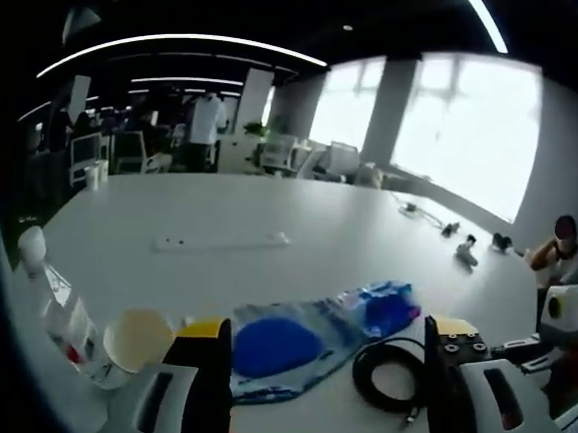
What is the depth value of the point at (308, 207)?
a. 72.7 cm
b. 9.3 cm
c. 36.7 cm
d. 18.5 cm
a

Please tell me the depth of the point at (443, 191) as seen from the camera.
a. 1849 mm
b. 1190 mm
a

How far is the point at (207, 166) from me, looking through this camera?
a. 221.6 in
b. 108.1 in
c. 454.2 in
b

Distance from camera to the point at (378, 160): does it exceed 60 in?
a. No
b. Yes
b

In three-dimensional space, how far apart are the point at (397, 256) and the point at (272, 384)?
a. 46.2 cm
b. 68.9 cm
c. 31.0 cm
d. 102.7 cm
a

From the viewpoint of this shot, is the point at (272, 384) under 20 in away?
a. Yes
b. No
a

